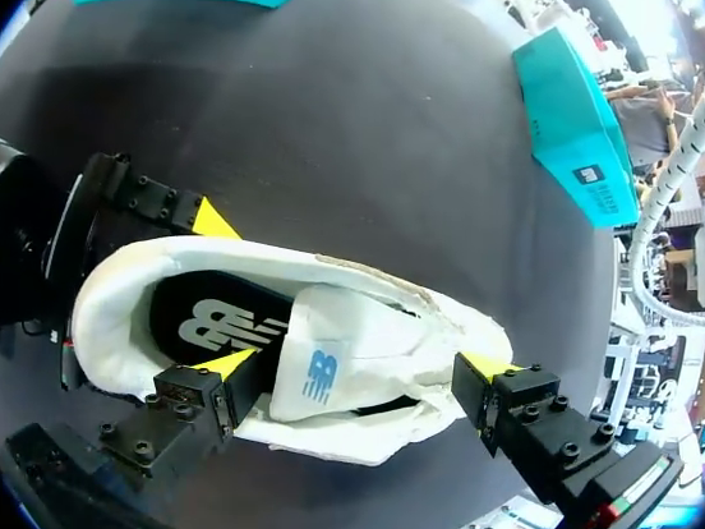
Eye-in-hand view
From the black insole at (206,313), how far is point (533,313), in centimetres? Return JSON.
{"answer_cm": 37.9}

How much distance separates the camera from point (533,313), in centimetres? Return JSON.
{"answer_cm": 31.0}

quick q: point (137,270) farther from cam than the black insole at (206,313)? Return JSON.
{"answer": false}

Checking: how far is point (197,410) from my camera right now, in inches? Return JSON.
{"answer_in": 2.4}

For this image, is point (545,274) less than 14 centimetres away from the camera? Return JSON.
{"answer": false}

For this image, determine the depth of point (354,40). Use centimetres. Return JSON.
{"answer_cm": 21.6}

